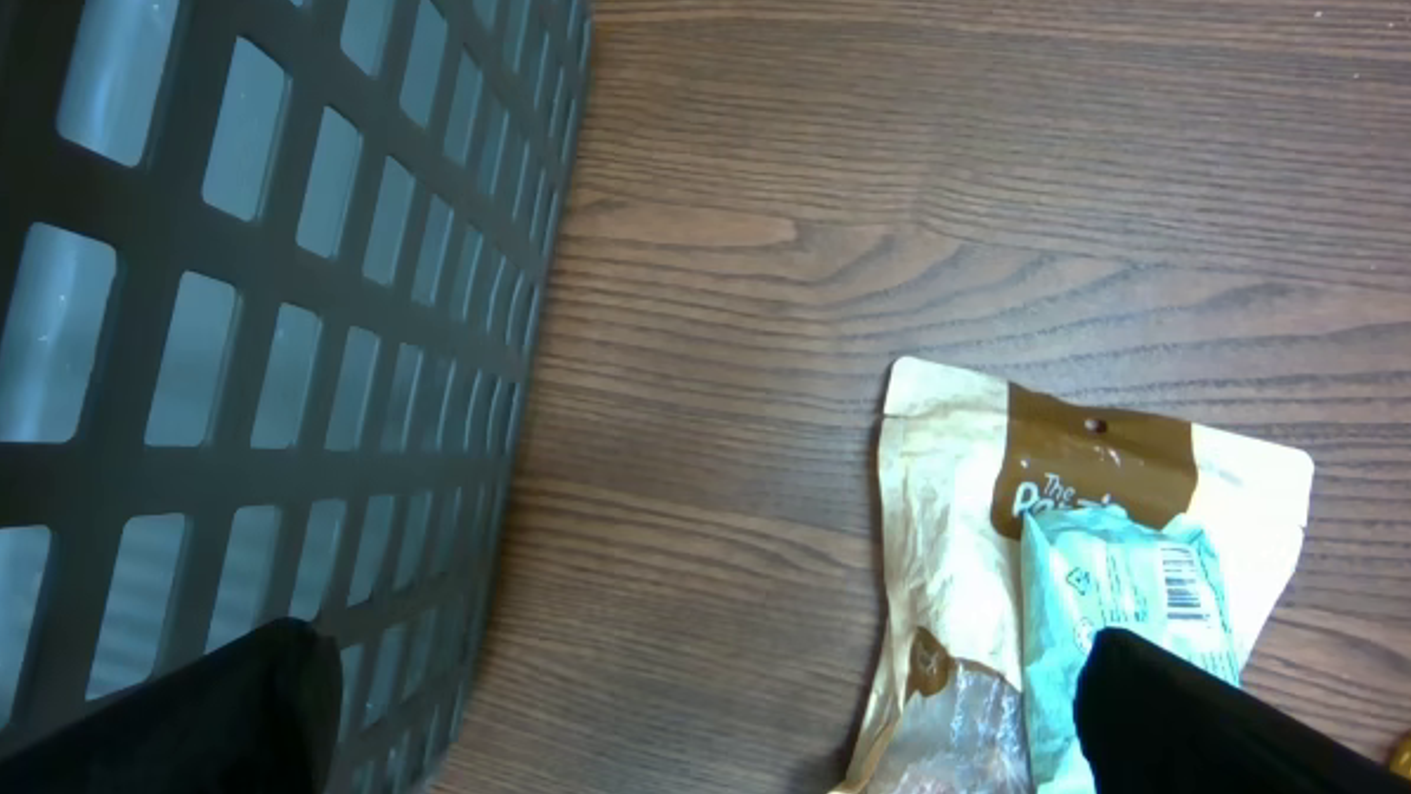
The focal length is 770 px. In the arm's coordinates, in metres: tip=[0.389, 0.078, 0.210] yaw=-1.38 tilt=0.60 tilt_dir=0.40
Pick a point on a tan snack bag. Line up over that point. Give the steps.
Tan snack bag: at (998, 452)
Spot straight below the gripper: (765, 546)
Offset right in the picture ≈ 0.084 m
Offset up in the picture ≈ 0.037 m
Picture right, in the arm's axes = (cos(yaw), sin(yaw)) = (cos(-1.38), sin(-1.38)) = (0.190, -0.982)
Picture up, in the arm's axes = (-sin(yaw), cos(yaw)) = (0.982, 0.190)
Move = offset right · picture right + offset up · picture up = 0.084 · (0.190, -0.982) + 0.037 · (0.982, 0.190) = (0.052, -0.075) m
Target = tip + move = (0.389, 0.078) + (0.052, -0.075) = (0.441, 0.003) m
Distance to move = √(0.052² + (-0.075)²) = 0.091 m
Lined up already (within 0.02 m)? 0.091 ≥ 0.02, so no
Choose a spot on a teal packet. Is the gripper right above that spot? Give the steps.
Teal packet: at (1119, 573)
Spot straight below the gripper: (765, 546)
Offset right in the picture ≈ 0.117 m
Offset up in the picture ≈ -0.003 m
Picture right, in the arm's axes = (cos(yaw), sin(yaw)) = (cos(-1.38), sin(-1.38)) = (0.190, -0.982)
Picture up, in the arm's axes = (-sin(yaw), cos(yaw)) = (0.982, 0.190)
Move = offset right · picture right + offset up · picture up = 0.117 · (0.190, -0.982) + (-0.003) · (0.982, 0.190) = (0.019, -0.115) m
Target = tip + move = (0.389, 0.078) + (0.019, -0.115) = (0.408, -0.037) m
Distance to move = √(0.019² + (-0.115)²) = 0.117 m
Lined up (within 0.02 m)? 0.117 ≥ 0.02, so no
